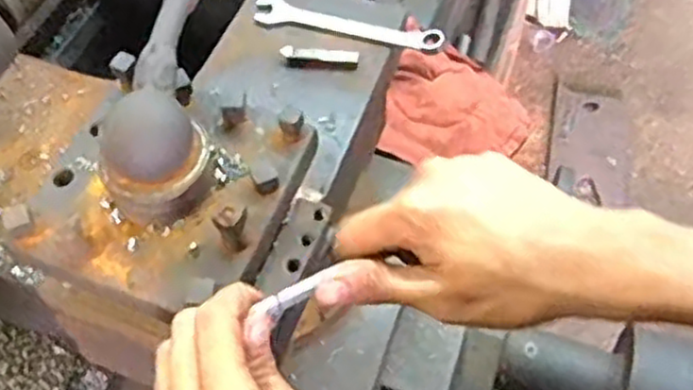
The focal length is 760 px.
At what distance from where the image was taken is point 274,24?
2.012 feet

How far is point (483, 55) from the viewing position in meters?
1.453

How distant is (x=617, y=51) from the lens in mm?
1957

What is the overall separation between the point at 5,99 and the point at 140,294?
0.383 m

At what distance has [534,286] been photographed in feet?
1.093

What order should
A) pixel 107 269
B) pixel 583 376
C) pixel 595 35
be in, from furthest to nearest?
pixel 595 35
pixel 583 376
pixel 107 269

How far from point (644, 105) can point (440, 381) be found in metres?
1.411

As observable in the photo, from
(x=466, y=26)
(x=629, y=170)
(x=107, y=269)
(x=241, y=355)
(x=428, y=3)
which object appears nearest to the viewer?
(x=241, y=355)

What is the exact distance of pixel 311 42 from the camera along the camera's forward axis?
0.601m

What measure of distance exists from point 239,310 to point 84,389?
41.6 cm

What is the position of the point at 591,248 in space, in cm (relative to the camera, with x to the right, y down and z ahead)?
(10.5, 2.2, 33.7)

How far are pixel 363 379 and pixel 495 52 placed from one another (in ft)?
3.345

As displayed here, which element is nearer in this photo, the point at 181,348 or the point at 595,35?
the point at 181,348

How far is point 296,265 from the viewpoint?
0.435 meters

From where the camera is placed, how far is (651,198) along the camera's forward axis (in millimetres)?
1738

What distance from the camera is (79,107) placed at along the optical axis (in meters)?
0.693

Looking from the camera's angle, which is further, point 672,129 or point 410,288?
point 672,129

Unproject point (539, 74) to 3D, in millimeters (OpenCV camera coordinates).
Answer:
(469, -298, 1863)

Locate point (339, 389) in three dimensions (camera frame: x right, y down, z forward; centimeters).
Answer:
(-0.6, 13.5, 55.2)

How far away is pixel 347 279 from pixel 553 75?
1.621m

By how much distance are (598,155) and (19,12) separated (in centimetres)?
143.6

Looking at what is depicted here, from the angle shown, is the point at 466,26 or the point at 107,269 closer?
the point at 107,269

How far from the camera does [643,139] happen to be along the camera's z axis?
70.58 inches
